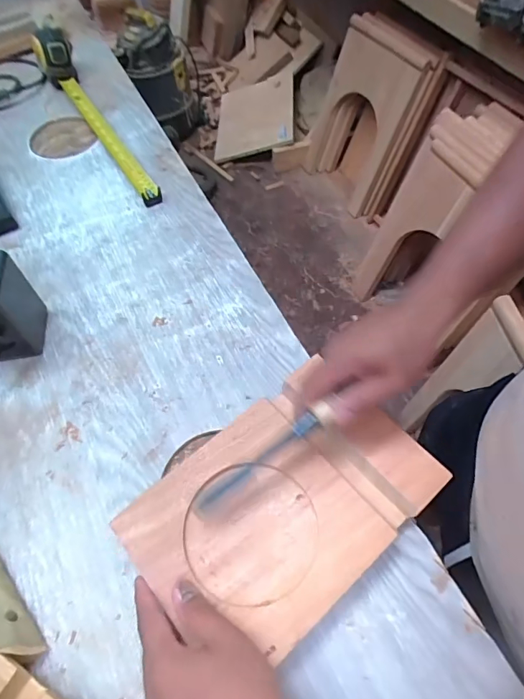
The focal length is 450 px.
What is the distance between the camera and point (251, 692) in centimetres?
29.6

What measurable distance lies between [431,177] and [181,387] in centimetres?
104.3

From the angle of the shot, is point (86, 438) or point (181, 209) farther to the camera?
point (181, 209)

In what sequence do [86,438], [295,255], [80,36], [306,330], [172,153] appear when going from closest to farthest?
[86,438] → [172,153] → [80,36] → [306,330] → [295,255]

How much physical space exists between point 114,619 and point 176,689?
105 millimetres

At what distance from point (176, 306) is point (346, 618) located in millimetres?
371

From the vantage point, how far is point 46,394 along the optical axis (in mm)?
491

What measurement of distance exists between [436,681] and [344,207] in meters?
1.854

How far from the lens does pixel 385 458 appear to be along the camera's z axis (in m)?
0.412

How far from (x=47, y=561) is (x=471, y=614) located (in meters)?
0.369

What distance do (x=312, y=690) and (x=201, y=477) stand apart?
185 millimetres

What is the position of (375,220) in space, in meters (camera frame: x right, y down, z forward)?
(0.460, -0.521, 1.832)

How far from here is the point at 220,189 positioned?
2027 millimetres

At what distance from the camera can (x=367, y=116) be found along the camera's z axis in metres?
1.780

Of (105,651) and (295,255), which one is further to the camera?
(295,255)

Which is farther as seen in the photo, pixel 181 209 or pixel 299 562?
pixel 181 209

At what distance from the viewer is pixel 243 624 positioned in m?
0.348

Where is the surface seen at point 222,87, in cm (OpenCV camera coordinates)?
(-21.3, -142.4, 246.4)

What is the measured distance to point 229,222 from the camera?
194.6 centimetres

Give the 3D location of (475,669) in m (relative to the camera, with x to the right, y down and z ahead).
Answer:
(0.169, 0.252, 0.357)

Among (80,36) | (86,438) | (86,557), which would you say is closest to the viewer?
(86,557)

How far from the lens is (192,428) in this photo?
1.540 ft

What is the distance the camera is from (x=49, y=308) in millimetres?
556
